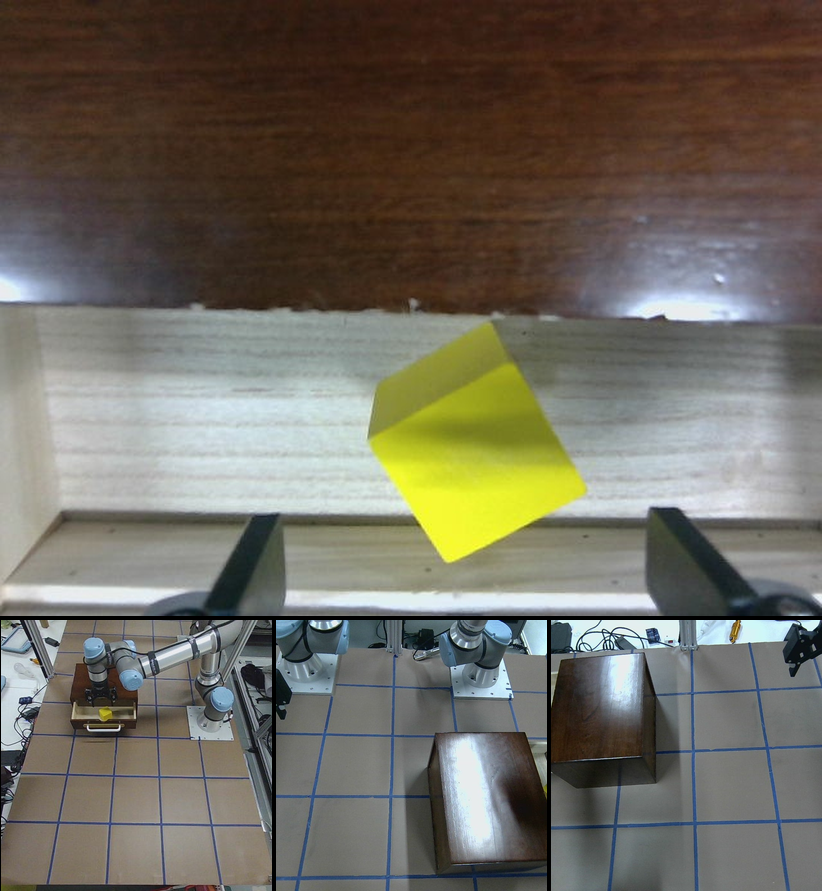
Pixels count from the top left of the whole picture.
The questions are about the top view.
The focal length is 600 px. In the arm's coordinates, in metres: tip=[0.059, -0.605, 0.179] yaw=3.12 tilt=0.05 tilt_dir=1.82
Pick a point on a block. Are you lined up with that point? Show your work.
Block: at (475, 456)
Spot straight below the gripper: (455, 489)
Gap right in the image: about 0.006 m
Gap up in the image: about 0.011 m
Image right, in the arm's axes = (cos(yaw), sin(yaw)) = (cos(3.12), sin(3.12)) = (-1.000, 0.022)
Image up, in the arm's axes = (-sin(yaw), cos(yaw)) = (-0.022, -1.000)
Move = gap right * image right + gap up * image up = 0.006 * (-1.000, 0.022) + 0.011 * (-0.022, -1.000) = (-0.006, -0.011) m
Target = tip + move = (0.059, -0.605) + (-0.006, -0.011) = (0.053, -0.616) m
Length of the move = sqrt((-0.006)^2 + (-0.011)^2) = 0.013 m
Lined up (within 0.02 m)? 0.013 < 0.02, so yes
